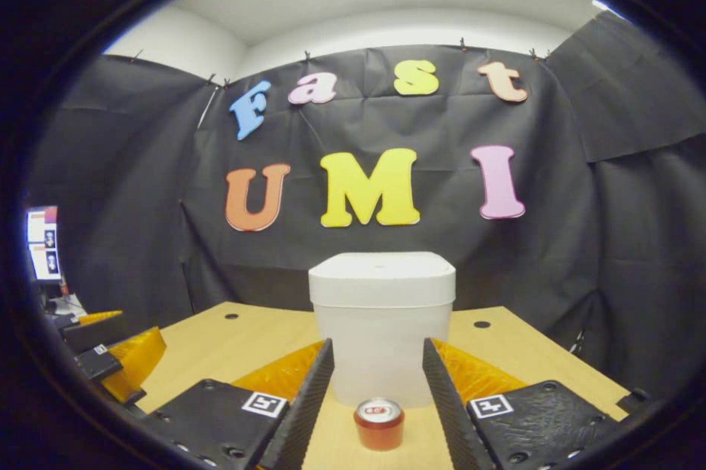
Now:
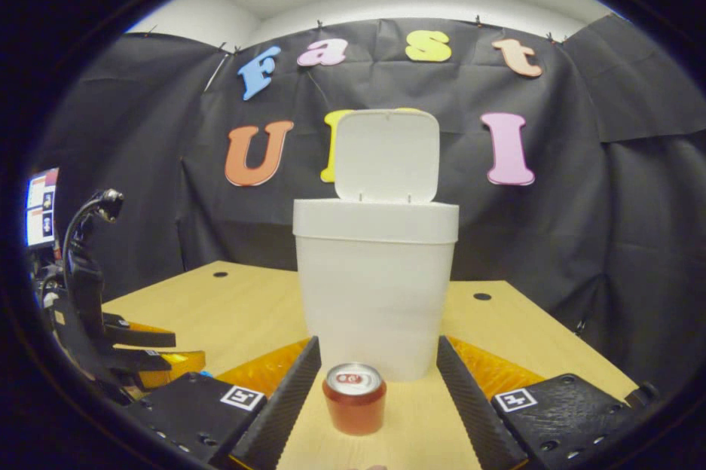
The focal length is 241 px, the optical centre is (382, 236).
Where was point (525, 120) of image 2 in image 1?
[513, 151]
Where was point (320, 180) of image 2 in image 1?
[321, 225]
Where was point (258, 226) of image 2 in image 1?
[264, 270]
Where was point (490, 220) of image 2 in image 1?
[484, 253]
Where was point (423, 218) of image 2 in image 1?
[424, 286]
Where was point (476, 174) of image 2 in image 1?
[469, 210]
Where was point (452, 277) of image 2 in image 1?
[453, 308]
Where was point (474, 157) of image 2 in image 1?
[466, 193]
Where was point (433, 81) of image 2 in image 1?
[423, 117]
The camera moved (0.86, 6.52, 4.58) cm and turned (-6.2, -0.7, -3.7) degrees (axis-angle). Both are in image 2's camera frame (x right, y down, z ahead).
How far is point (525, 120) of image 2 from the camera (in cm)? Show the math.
Same point in image 1: (513, 151)
Lens distortion: too large to triangulate
Depth ≈ 64.4 cm
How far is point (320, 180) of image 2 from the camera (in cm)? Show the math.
Same point in image 1: (321, 225)
Lens distortion: too large to triangulate
Depth ≈ 79.6 cm
